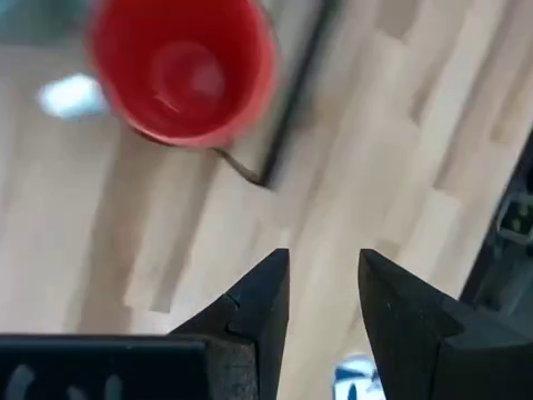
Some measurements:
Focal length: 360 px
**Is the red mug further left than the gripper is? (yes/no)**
yes

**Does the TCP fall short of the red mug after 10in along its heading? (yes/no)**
no

